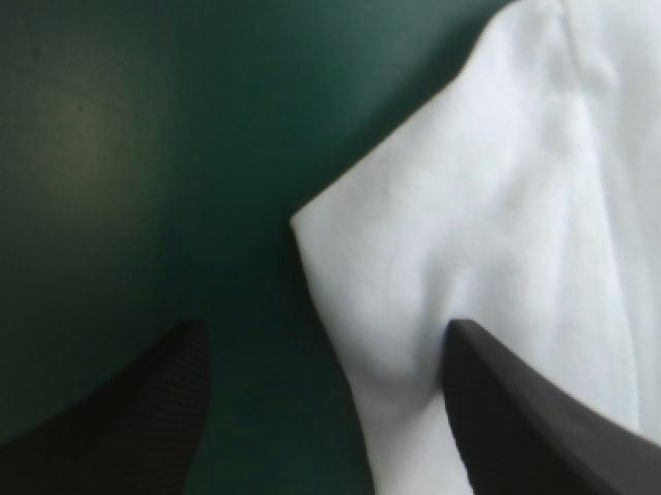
[INFO] range to the T-shirt at <501, 213> from gripper tips: 5.5 cm
